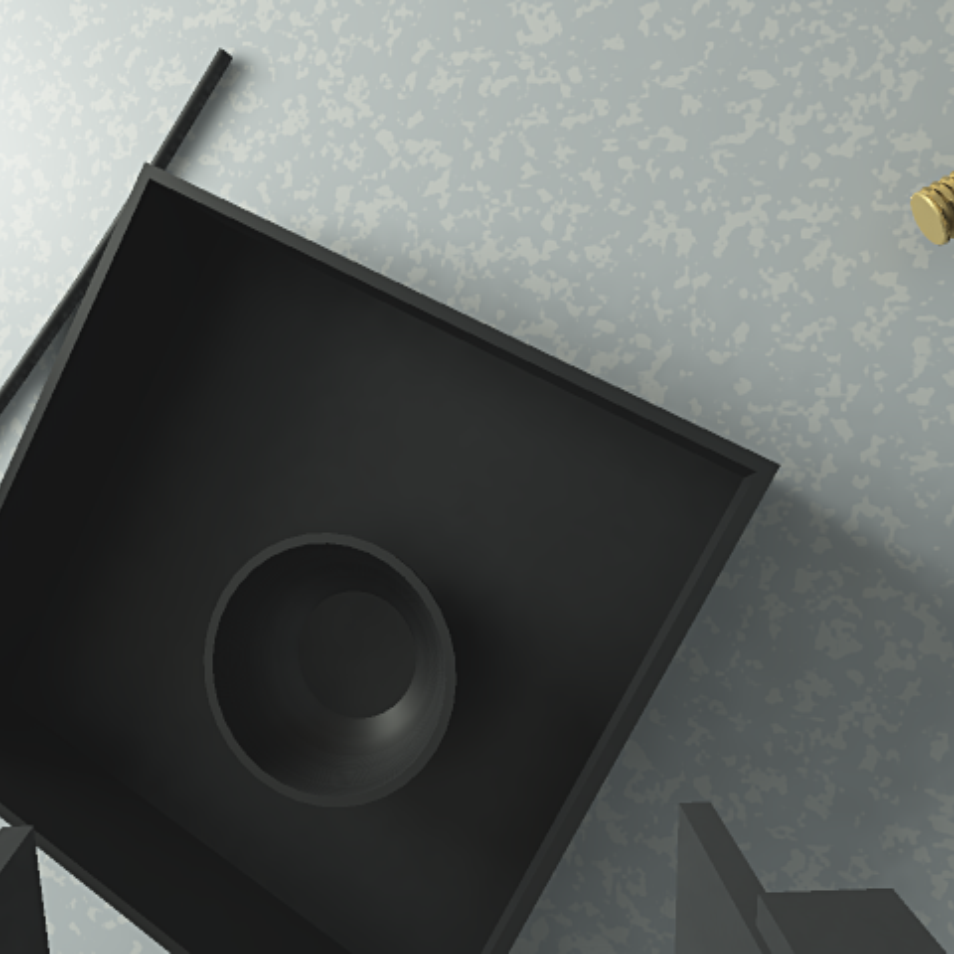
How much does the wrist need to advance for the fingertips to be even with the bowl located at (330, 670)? Approximately 16.0 cm
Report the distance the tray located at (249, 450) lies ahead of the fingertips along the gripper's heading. Approximately 19.0 cm
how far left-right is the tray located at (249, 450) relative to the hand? Left by 4.8 cm
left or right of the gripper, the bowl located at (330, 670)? Left
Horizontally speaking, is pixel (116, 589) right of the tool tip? No
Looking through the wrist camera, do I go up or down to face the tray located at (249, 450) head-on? Up
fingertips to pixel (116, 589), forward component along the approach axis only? Approximately 19.5 cm
